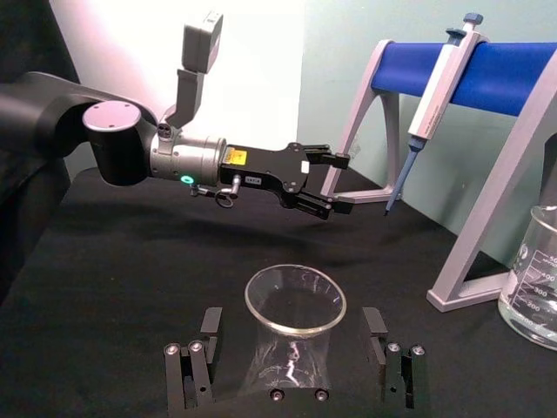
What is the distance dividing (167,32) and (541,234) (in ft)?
3.11

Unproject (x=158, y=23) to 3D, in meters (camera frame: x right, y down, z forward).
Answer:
(-0.311, -0.494, 0.900)

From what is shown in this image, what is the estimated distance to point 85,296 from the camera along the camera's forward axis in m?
0.35

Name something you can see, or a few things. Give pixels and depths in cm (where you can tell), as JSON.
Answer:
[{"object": "yellow label", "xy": [236, 157], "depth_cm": 38.0}, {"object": "beaker", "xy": [533, 288]}]

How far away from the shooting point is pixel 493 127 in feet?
1.52

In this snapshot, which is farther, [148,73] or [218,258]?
[148,73]

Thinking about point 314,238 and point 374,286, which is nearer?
point 374,286

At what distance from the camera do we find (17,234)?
2.161 ft

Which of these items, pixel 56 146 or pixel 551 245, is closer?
pixel 551 245

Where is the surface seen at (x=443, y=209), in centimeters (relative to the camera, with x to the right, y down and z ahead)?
(27.5, 0.0, 56.2)

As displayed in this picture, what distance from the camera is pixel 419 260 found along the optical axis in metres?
0.46

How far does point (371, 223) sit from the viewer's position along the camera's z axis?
1.819ft

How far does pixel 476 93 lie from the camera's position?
0.36m

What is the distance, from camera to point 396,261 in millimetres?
452

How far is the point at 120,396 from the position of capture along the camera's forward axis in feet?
0.84

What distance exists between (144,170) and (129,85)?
0.69 m

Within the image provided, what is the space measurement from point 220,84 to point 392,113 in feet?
1.96

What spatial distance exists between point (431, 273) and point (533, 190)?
162 millimetres
